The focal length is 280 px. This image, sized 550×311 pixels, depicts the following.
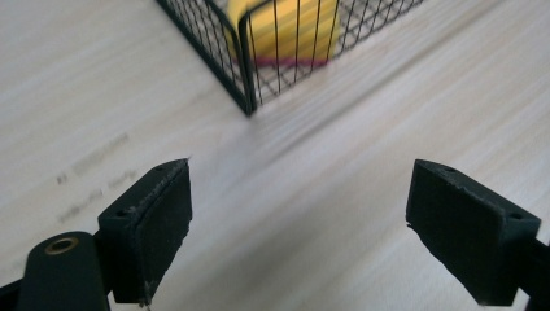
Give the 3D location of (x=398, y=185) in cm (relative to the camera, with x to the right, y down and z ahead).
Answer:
(7.3, 1.8, 16.6)

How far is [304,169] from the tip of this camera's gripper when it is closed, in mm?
60

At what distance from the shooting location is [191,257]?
0.159m

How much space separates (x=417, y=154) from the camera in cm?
17.2

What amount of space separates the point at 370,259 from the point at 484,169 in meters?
0.089

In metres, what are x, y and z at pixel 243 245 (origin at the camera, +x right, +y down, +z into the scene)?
(-0.018, 0.051, 0.159)

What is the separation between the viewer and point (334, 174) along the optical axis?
0.560ft

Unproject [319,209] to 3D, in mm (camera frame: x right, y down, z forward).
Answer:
(26, 31, 164)

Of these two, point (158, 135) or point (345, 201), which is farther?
point (158, 135)

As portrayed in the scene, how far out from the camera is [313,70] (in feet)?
0.646

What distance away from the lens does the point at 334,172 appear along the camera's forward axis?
171 mm

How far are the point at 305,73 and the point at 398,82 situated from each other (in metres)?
0.063

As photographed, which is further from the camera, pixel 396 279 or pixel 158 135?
pixel 158 135

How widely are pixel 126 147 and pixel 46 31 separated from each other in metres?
0.132

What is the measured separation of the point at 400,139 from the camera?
17.6 cm

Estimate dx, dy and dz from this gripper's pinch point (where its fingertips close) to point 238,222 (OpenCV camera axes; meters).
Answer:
(-0.031, 0.031, 0.051)

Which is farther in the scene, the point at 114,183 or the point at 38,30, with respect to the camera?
the point at 38,30

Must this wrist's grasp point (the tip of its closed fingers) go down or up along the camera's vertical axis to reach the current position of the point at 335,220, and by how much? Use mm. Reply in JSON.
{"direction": "down", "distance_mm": 30}

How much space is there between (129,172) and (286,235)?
106 mm

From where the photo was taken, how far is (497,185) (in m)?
0.163

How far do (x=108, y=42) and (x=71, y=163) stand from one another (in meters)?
0.099

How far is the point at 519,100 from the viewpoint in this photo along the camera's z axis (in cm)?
18.1

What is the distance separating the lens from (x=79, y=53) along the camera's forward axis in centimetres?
21.4

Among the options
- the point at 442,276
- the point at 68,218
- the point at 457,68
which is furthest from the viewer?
the point at 457,68

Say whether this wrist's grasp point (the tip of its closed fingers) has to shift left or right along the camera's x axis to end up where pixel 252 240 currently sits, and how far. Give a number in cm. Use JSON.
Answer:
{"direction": "left", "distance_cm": 2.3}

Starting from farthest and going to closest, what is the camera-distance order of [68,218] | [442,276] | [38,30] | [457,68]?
[38,30] → [457,68] → [68,218] → [442,276]

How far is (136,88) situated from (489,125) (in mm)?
237
